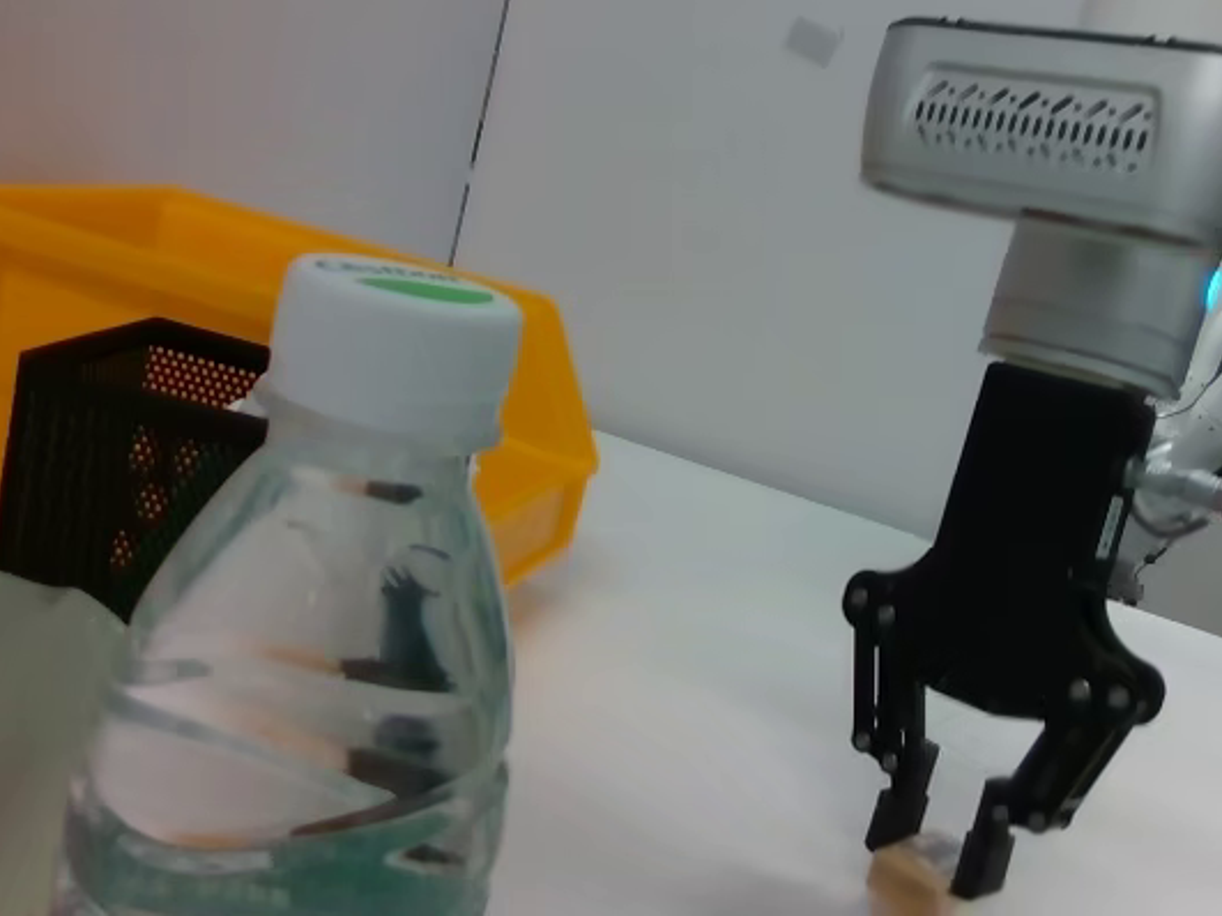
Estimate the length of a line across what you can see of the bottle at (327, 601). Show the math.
True size ≈ 4.7 cm
Edge pixels: (154, 578), (505, 625)
Size in pixels = √((505 − 154)² + (625 − 578)²) = 354 px
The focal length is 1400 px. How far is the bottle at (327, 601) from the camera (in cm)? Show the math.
Depth = focal length × true size ÷ size in pixels = 1400 × 4.7 ÷ 354 = 18.6 cm
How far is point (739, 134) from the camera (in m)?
0.85
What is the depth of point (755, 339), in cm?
86.2
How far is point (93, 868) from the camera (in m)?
0.18
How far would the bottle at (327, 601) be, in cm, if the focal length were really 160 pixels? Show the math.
Depth = focal length × true size ÷ size in pixels = 160 × 4.7 ÷ 354 = 2.1 cm
